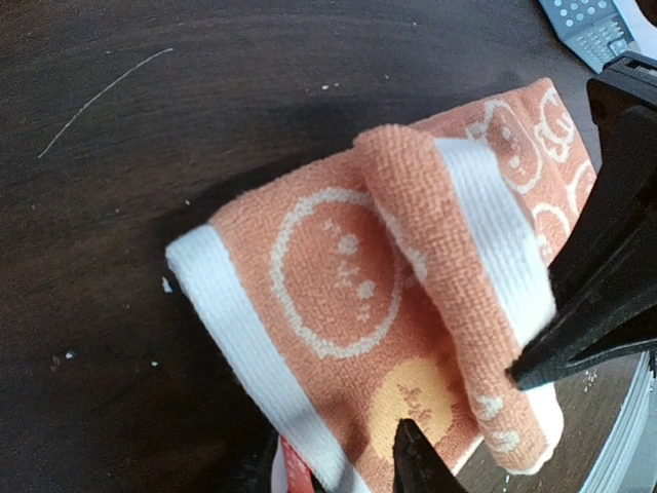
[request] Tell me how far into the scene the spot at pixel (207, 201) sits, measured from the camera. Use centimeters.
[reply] 9.4
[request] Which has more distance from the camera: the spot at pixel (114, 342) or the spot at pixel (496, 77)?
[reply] spot at pixel (496, 77)
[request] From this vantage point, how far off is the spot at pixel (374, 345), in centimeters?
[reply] 10.1
